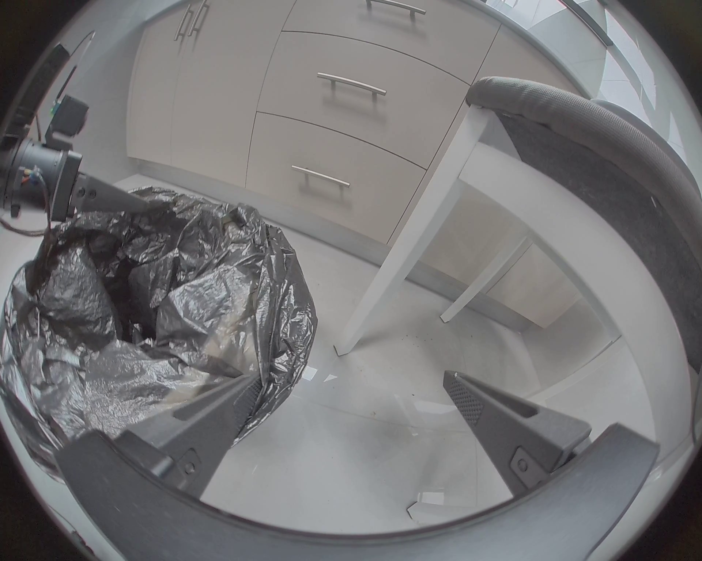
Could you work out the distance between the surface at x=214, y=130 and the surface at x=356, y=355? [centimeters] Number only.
71.4

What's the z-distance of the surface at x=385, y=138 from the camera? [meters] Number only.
0.356

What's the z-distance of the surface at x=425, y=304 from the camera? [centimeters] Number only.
58.1

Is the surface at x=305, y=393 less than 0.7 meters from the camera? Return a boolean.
True

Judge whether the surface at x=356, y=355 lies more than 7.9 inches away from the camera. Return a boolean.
True

